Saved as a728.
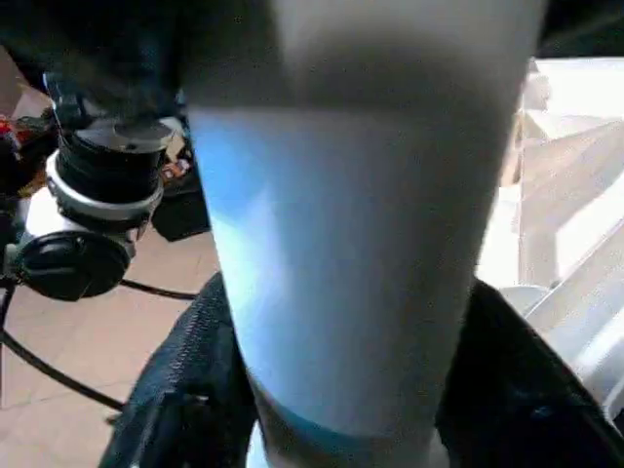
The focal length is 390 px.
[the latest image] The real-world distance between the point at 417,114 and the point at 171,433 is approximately 6 centimeters.
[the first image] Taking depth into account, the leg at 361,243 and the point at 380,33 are 2 centimeters apart.
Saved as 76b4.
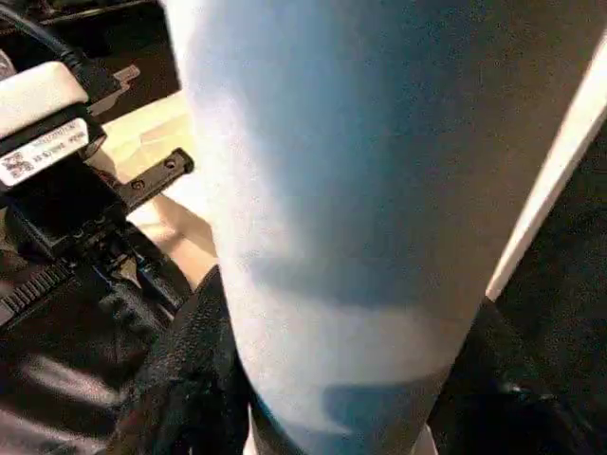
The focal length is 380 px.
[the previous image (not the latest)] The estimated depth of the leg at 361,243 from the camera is 5 centimeters.
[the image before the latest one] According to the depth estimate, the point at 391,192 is 4 centimeters from the camera.
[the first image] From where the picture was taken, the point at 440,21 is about 4 centimeters away.
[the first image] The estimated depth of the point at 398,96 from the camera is 4 centimeters.
